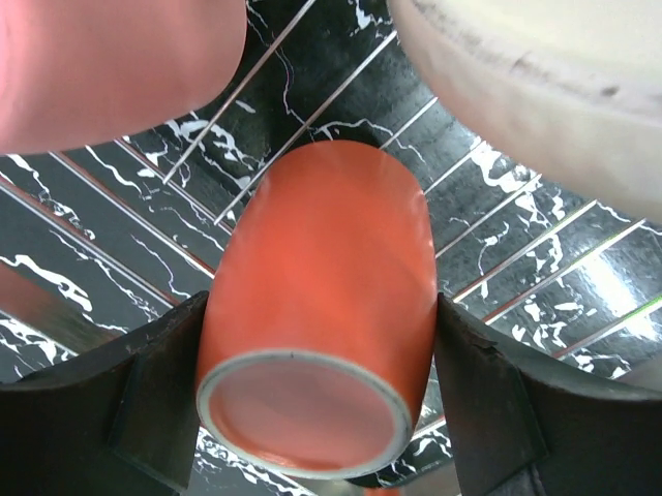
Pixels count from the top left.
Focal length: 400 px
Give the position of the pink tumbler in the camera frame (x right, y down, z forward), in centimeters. (-4.7, -3.6, 7.9)
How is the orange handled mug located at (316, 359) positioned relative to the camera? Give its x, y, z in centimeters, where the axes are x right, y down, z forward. (-0.4, 2.4, 8.9)
